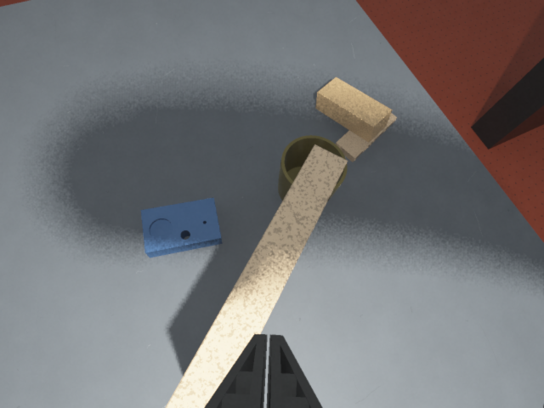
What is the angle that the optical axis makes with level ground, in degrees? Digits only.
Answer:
67
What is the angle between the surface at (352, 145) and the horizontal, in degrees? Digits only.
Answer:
0
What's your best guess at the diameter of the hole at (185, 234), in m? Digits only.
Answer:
0.012
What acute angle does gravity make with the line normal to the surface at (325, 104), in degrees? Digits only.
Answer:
90
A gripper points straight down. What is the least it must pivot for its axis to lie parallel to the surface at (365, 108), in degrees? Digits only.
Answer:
80
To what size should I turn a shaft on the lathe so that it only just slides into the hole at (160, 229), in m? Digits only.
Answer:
0.028
